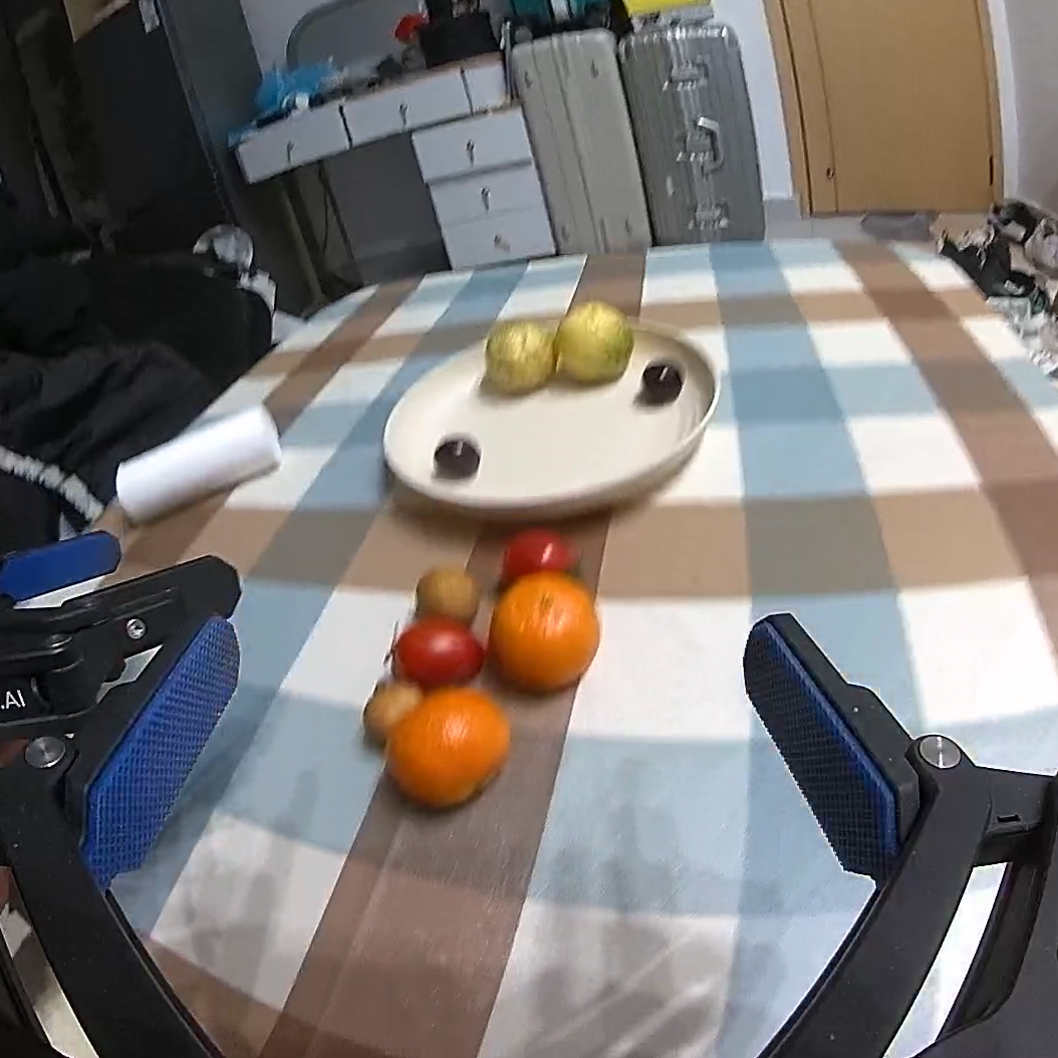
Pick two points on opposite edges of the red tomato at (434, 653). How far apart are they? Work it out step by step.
True size ~ 3.4 cm
Endpoints: (392, 653), (484, 653)
Size in pixels = 484 - 392 = 92 px
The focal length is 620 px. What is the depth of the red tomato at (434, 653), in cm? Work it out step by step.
Depth = focal length * true size / size in pixels = 620 * 3.4 / 92 = 22.9 cm
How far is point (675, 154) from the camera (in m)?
1.519
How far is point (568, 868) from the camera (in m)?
0.160
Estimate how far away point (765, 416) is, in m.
0.328
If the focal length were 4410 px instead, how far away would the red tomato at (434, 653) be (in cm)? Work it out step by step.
Depth = focal length * true size / size in pixels = 4410 * 3.4 / 92 = 163.0 cm
